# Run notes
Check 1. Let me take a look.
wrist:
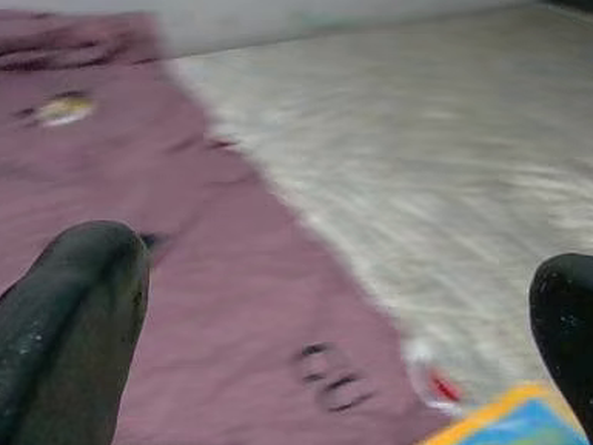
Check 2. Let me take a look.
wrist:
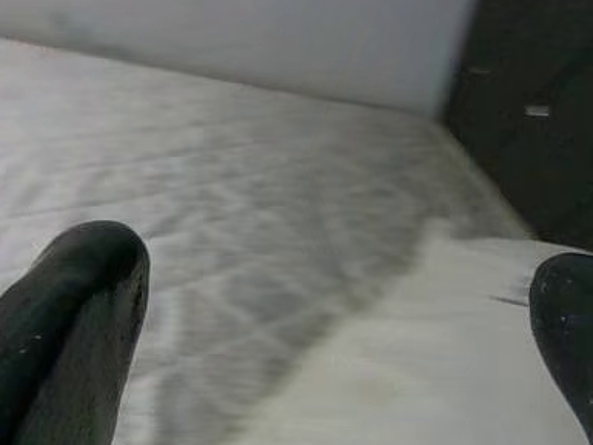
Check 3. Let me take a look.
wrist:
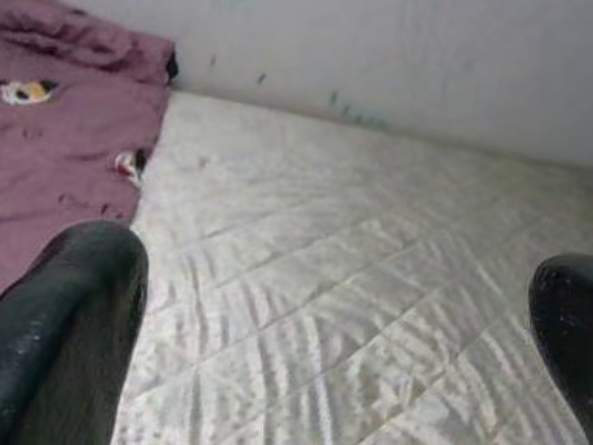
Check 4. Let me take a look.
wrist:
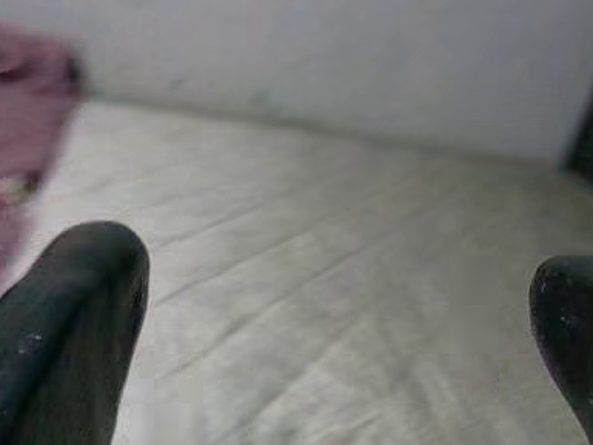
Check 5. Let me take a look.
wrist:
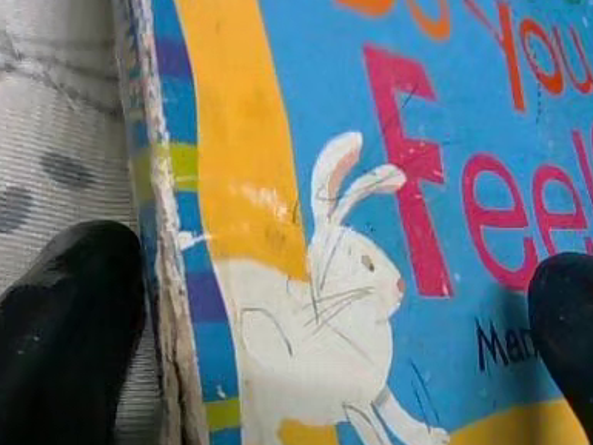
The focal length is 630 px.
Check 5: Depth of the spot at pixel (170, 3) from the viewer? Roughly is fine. 9 centimeters
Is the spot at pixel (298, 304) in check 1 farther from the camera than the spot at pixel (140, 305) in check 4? yes
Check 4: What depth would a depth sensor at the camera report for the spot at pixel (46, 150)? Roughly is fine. 103 centimeters
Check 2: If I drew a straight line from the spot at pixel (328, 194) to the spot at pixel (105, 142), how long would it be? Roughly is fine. 35 centimeters
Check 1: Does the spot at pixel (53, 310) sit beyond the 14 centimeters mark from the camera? no
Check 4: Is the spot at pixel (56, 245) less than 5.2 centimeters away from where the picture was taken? no
